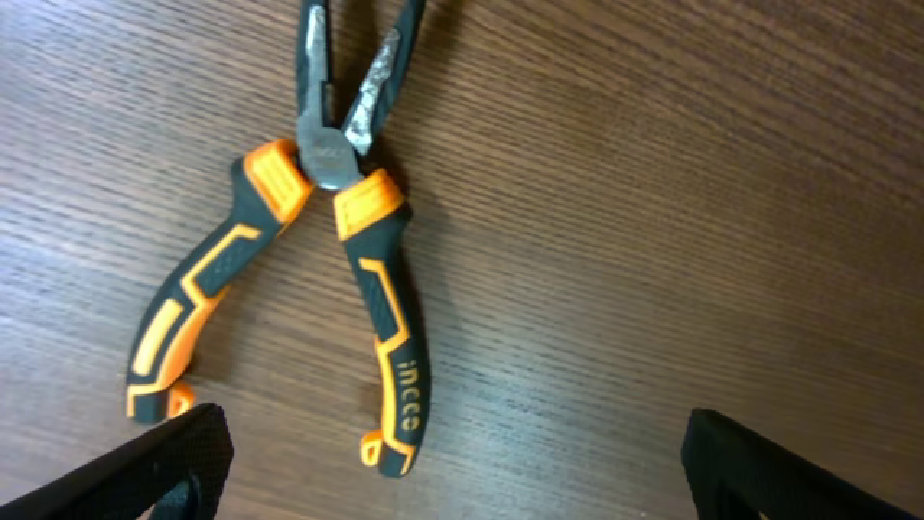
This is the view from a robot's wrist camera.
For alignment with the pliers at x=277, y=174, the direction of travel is left.
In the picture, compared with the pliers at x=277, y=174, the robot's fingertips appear lower.
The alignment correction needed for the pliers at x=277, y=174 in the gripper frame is 4.7 cm left and 4.1 cm up.
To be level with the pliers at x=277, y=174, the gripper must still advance 4.7 cm.
